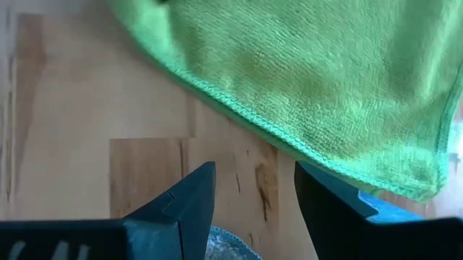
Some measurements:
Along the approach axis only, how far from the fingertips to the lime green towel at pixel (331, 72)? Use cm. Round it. I'd say 4cm.
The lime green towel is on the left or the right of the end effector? Confirmed: right.
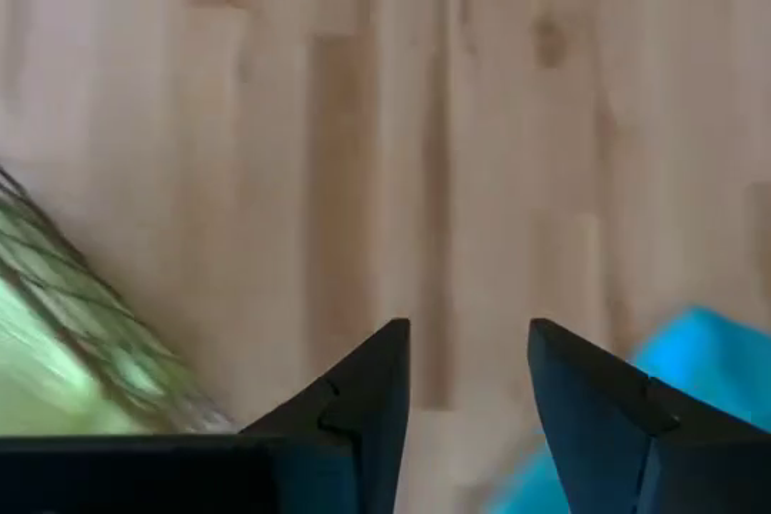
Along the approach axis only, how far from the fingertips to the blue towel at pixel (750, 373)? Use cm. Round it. I'd say 13cm.
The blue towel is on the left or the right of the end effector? Confirmed: right.
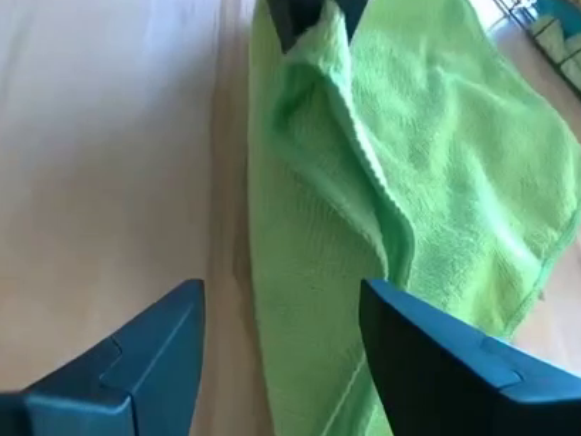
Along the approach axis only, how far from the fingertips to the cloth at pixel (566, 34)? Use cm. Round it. I'd say 27cm.
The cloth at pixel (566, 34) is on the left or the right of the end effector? Confirmed: right.
